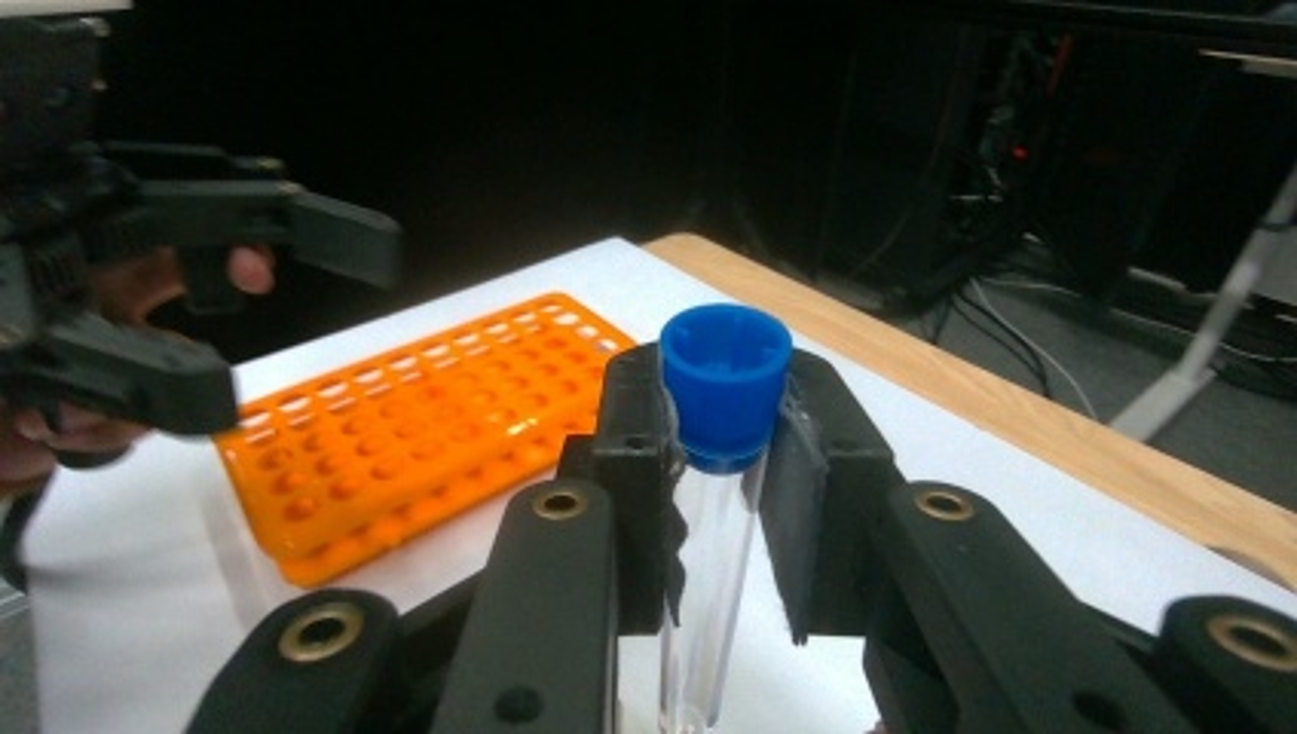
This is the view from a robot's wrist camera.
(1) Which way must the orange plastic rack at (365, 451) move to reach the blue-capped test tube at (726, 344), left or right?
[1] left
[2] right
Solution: 2
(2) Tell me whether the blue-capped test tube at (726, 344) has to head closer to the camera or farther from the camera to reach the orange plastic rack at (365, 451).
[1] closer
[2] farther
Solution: 2
